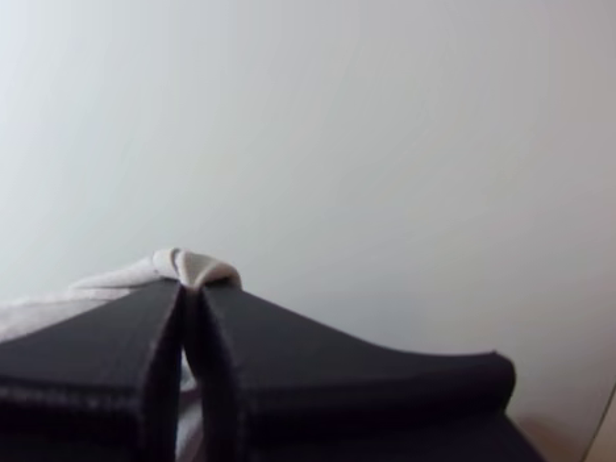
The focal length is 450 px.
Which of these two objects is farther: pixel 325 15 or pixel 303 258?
pixel 303 258

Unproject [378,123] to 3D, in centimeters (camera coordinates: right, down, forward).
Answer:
(9.3, -13.4, 56.3)

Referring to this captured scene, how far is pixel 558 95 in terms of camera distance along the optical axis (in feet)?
1.773

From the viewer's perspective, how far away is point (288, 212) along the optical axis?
61.0 cm

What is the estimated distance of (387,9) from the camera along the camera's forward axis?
1.670 feet

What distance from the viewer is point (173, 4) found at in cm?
51.1

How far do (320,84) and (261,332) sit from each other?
0.520 m

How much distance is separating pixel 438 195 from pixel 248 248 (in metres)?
0.272

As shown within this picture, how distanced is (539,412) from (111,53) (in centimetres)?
94.1

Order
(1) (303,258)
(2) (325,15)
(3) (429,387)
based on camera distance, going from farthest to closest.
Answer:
1. (1) (303,258)
2. (2) (325,15)
3. (3) (429,387)

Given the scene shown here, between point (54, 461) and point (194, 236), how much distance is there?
1.989ft

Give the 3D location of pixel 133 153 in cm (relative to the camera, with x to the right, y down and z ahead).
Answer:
(-23.9, -10.6, 58.5)

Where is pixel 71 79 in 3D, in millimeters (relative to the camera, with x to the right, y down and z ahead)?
(-328, -213, 549)

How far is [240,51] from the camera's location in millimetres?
534

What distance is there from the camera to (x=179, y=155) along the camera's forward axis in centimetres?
58.4

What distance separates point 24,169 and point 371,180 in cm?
52.2

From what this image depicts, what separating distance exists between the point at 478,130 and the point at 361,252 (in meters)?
0.228

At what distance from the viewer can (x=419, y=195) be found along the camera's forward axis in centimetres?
59.7

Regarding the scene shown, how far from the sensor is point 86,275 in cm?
65.6

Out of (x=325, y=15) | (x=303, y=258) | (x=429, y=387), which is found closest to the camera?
(x=429, y=387)

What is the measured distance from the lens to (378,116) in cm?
56.1

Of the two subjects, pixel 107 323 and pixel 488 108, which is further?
pixel 488 108

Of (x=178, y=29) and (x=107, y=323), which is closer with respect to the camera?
(x=107, y=323)
